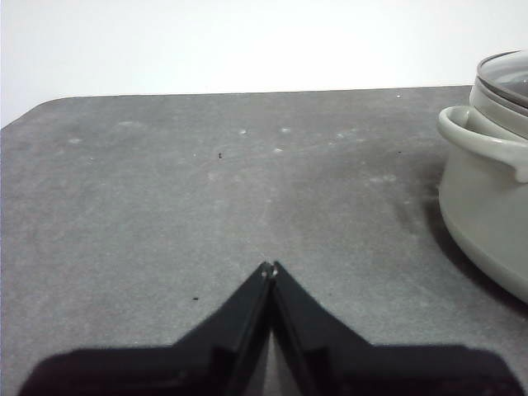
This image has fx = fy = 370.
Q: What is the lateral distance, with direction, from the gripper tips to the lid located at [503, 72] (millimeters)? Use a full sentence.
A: The side-to-side move that centers the gripper on the lid located at [503, 72] is 196 millimeters right.
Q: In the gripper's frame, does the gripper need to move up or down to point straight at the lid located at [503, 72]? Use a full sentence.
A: In gripper coordinates, the vertical direction toward the lid located at [503, 72] is up.
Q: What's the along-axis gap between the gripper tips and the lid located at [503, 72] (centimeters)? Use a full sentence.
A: The axial distance from the jaws to the lid located at [503, 72] is 21.9 centimeters.
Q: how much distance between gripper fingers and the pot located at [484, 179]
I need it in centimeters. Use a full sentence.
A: The pot located at [484, 179] lies roughly 19.3 centimeters from the fingertips.
